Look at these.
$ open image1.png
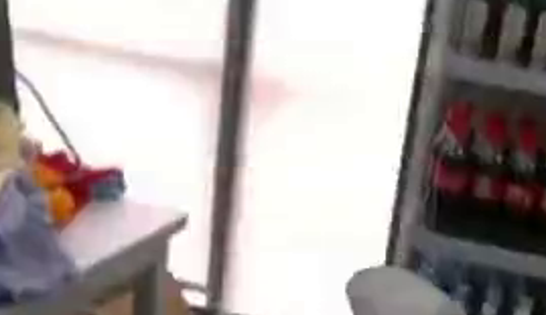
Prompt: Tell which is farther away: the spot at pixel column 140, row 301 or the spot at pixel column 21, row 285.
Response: the spot at pixel column 140, row 301

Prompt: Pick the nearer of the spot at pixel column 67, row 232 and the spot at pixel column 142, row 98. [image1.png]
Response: the spot at pixel column 67, row 232

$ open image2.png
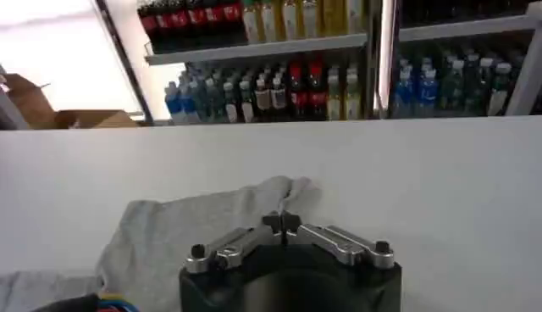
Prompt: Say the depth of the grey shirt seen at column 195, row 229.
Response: 0.2 metres

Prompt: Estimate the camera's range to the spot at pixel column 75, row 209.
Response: 0.3 metres

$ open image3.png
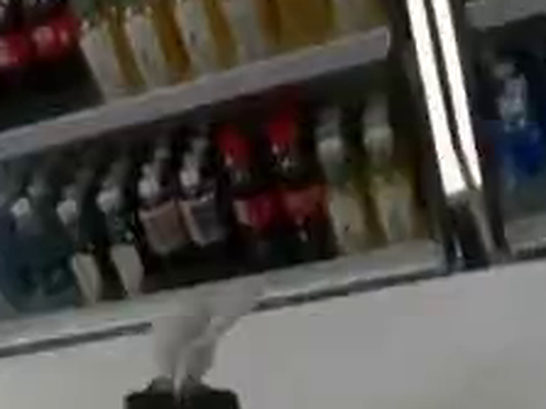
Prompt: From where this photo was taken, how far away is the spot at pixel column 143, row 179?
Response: 1.3 metres

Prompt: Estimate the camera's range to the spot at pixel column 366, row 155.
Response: 1.2 metres

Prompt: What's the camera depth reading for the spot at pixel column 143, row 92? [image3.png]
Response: 1.2 metres

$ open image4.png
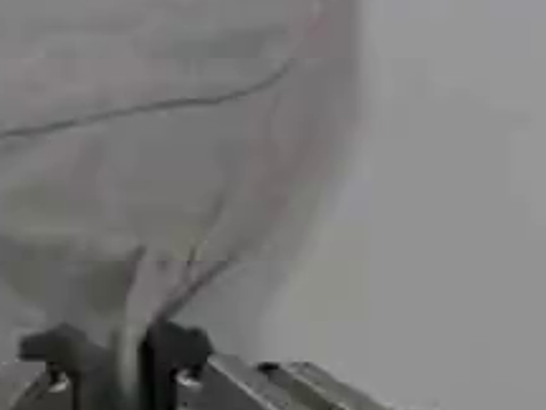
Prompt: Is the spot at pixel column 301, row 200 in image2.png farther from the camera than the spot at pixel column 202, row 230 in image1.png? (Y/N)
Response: N

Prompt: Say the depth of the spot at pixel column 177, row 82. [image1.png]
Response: 2.2 metres

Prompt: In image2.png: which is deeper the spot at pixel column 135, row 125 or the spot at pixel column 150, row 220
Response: the spot at pixel column 135, row 125

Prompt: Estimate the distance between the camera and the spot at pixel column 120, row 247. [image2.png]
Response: 0.2 metres

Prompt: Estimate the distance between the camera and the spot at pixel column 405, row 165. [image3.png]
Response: 1.2 metres

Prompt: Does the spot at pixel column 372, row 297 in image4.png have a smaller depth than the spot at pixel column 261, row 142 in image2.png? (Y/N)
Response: Y

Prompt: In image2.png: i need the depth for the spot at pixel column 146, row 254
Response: 0.2 metres

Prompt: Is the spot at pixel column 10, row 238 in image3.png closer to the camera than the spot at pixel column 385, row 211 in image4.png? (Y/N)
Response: N

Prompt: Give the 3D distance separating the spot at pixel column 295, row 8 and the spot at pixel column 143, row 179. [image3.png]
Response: 0.4 metres

